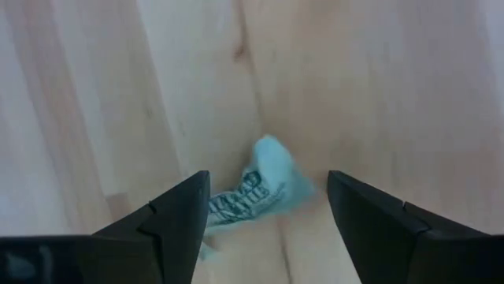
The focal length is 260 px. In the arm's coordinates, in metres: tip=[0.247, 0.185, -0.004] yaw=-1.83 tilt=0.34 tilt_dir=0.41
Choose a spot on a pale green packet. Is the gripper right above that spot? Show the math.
Pale green packet: pixel (273, 188)
Going straight down, the gripper lands at: (275, 183)
Gap right in the image ≈ -0.001 m
Gap up in the image ≈ -0.001 m
Image right, in the arm's axes = (cos(yaw), sin(yaw)) = (cos(-1.83), sin(-1.83)) = (-0.256, -0.967)
Image up, in the arm's axes = (-sin(yaw), cos(yaw)) = (0.967, -0.256)
Move = gap right × image right + gap up × image up = -0.001 × (-0.256, -0.967) + (-0.001) × (0.967, -0.256) = (-0.001, 0.001) m
Goal = tip + move = (0.247, 0.185) + (-0.001, 0.001) = (0.246, 0.186) m
Distance to move = √((-0.001)² + 0.001²) = 0.001 m
Lined up (within 0.02 m)? 0.001 < 0.02, so yes
